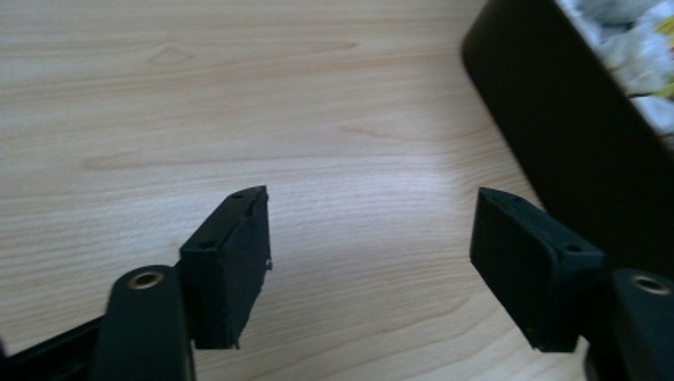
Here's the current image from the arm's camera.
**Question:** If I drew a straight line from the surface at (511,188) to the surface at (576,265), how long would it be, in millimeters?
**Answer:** 129 millimeters

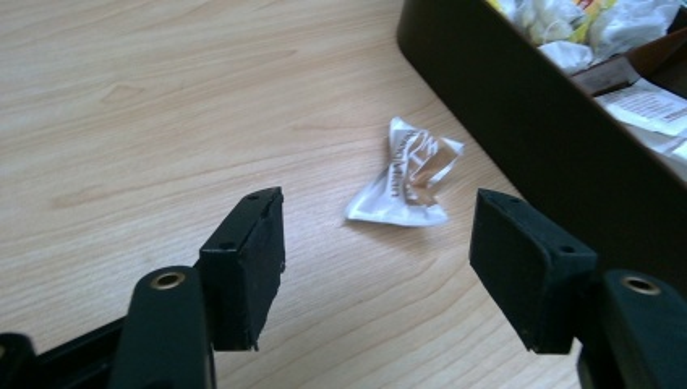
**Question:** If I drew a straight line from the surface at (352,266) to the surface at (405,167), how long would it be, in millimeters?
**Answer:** 52 millimeters

